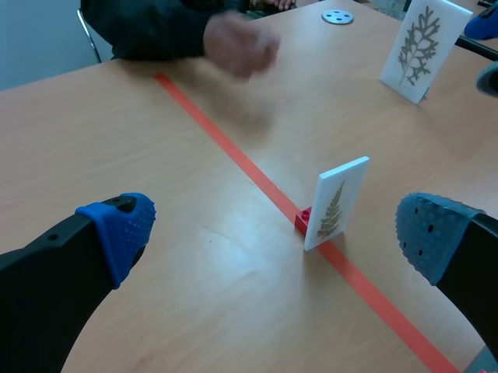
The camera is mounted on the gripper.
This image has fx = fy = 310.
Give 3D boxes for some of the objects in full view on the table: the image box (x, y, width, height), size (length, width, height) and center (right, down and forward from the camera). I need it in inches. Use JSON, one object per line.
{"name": "white card with leaf", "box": [304, 157, 66, 94], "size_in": [2.3, 0.9, 4.0], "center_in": [3.3, 0.9, 11.9]}

